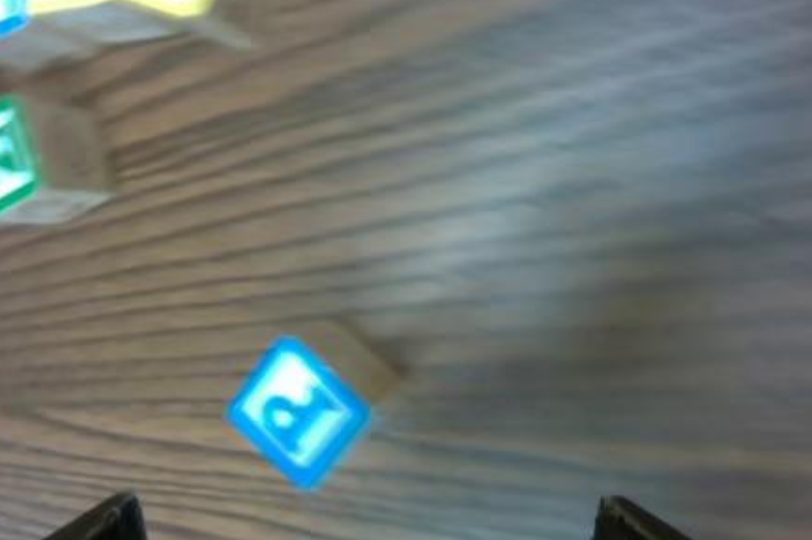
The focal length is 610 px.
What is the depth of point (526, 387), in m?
0.161
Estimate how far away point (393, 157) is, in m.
0.167
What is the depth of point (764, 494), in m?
0.145
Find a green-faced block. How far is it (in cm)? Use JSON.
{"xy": [27, 141], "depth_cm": 17.4}
